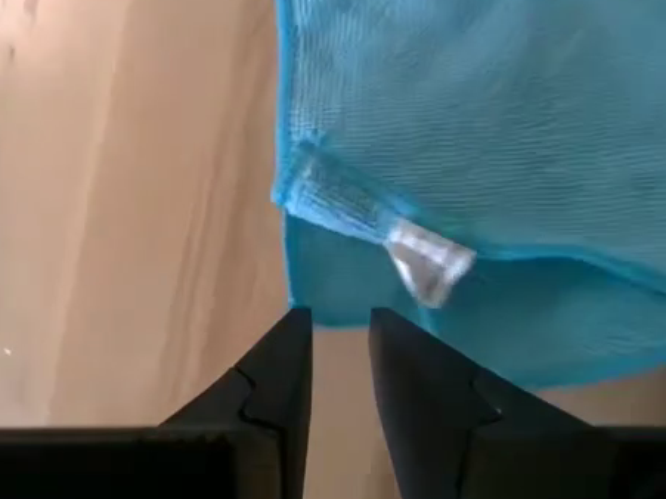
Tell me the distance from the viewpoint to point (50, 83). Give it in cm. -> 18.6 centimeters
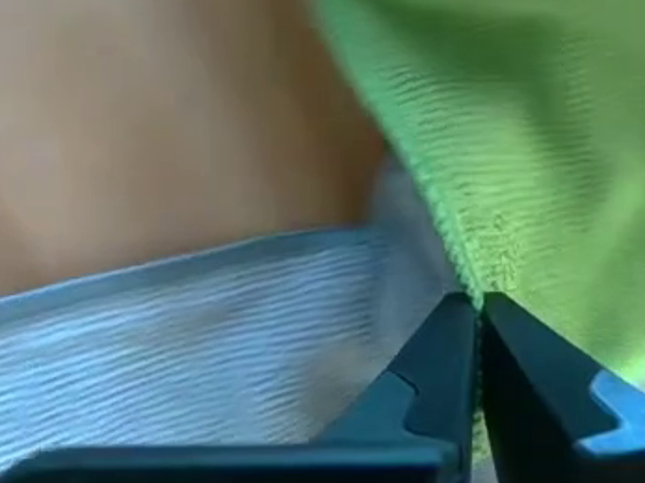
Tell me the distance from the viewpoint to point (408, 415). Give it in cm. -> 6.3 centimeters
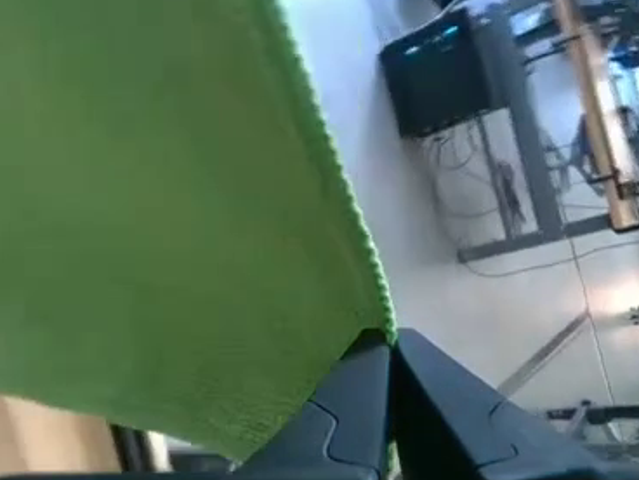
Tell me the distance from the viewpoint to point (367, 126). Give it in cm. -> 270.7 centimeters
